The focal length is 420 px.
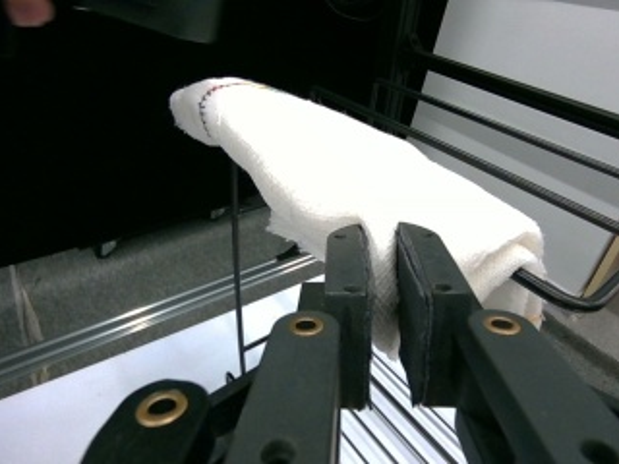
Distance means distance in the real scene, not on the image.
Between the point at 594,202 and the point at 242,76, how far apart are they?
1.106 m

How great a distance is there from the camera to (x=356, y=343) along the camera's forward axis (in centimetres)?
7.7

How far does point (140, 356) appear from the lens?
406 millimetres

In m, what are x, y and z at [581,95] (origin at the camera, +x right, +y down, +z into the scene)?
(0.754, -0.380, 1.103)

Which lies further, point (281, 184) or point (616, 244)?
point (616, 244)

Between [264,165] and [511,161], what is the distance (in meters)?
1.401

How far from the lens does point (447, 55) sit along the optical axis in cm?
141.3

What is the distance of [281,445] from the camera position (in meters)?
0.047

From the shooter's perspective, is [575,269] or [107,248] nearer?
[575,269]

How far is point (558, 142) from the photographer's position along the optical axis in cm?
120.6

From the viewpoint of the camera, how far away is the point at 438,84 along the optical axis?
1513 mm

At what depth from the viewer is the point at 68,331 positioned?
1256 mm

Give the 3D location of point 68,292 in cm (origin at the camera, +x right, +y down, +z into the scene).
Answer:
(-75.3, 19.1, 138.0)

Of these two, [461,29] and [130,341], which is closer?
[130,341]

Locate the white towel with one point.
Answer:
(351, 163)

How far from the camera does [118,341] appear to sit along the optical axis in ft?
4.072

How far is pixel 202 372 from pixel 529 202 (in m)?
1.273

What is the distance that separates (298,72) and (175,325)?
875 mm
